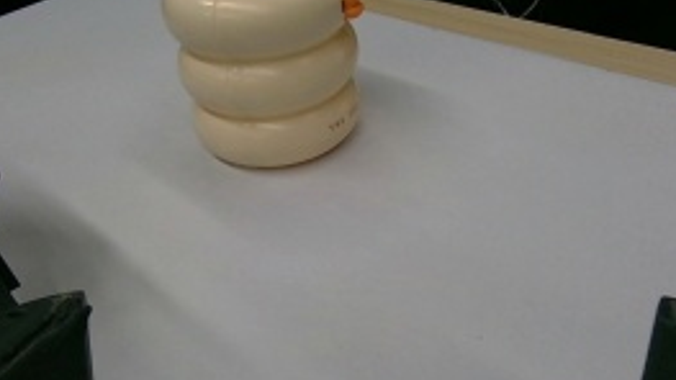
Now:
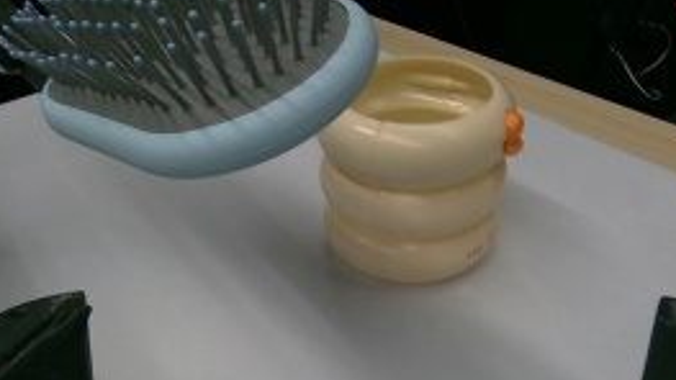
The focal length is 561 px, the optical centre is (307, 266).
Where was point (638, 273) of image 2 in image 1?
[494, 132]
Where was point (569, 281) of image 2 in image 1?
[432, 147]
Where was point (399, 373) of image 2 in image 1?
[274, 243]
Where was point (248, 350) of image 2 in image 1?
[123, 248]
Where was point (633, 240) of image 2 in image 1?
[489, 107]
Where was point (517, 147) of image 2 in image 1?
[358, 10]
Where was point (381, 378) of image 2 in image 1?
[257, 250]
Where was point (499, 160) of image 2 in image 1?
[344, 24]
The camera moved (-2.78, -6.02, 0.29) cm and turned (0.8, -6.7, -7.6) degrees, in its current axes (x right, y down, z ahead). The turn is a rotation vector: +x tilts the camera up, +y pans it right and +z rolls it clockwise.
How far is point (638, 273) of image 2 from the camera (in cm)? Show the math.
Same point in image 1: (494, 132)
Lens distortion: small
Corrected for the turn = (494, 132) rotated by (-0.8, 6.7, 7.6) degrees = (586, 165)
Parallax in y = 165 - 273 = -108 px
Pixels from centre = 165 - 266 = -101 px
Depth = (focal length * move down - pixels from centre * move ahead) / parallax = (561 * (-6.02) - (-101) * 0.29) / (-108) = (-3377.22 - (-29.29)) / (-108) = -3347.93 / (-108) = 31.0 cm
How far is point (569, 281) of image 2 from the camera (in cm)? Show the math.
Same point in image 1: (432, 147)
Lens distortion: small
Corrected for the turn = (432, 147) rotated by (-0.8, 6.7, 7.6) degrees = (517, 174)
Parallax in y = 174 - 281 = -107 px
Pixels from centre = 174 - 266 = -92 px
Depth = (focal length * move down - pixels from centre * move ahead) / parallax = (561 * (-6.02) - (-92) * 0.29) / (-107) = (-3377.22 - (-26.68)) / (-107) = -3350.54 / (-107) = 31.3 cm
